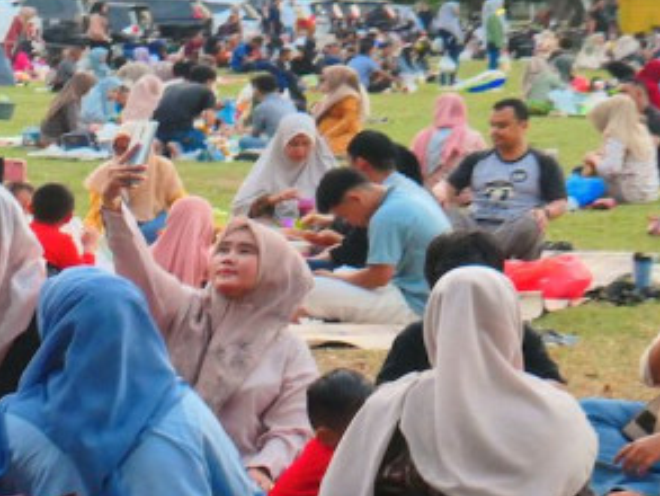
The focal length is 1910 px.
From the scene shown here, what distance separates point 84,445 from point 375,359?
3889 millimetres

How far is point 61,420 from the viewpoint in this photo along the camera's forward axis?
4355mm

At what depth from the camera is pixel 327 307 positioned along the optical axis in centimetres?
874

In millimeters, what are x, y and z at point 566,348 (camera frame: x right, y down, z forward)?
(1010, 429, 8392)

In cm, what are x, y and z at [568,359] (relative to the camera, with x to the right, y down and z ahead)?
(99, 46, 815)

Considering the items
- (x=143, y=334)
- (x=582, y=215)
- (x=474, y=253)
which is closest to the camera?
(x=143, y=334)

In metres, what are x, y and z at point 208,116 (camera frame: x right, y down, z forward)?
(-1.09, -1.18, 17.10)

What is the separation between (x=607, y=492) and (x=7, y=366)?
181 centimetres

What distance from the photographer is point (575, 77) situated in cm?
2568

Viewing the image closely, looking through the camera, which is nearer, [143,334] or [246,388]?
[143,334]

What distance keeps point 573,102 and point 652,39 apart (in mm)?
9124

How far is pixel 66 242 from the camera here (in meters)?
7.69

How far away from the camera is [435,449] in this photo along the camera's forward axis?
4294 millimetres

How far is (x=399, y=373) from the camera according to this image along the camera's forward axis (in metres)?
5.07

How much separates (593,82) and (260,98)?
33.4 feet

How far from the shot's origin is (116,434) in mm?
4338

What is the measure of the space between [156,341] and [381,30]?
32.3 metres

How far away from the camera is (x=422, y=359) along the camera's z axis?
5039 mm

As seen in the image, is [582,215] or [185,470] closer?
[185,470]

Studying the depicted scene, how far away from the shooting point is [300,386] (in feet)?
19.3

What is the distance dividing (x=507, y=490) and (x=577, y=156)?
515 inches

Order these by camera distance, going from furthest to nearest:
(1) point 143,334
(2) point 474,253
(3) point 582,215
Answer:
(3) point 582,215 → (2) point 474,253 → (1) point 143,334
